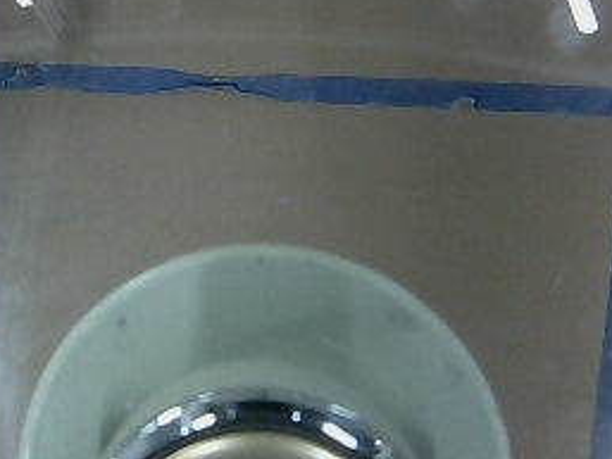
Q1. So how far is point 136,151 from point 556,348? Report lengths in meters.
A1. 0.163 meters.

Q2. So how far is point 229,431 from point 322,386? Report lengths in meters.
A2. 0.015 meters.

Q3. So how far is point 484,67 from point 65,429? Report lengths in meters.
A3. 0.255 meters.

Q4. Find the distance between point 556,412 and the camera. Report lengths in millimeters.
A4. 412 millimeters.

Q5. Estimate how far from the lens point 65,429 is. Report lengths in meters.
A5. 0.157 meters.

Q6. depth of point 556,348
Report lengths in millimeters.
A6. 405 millimeters.

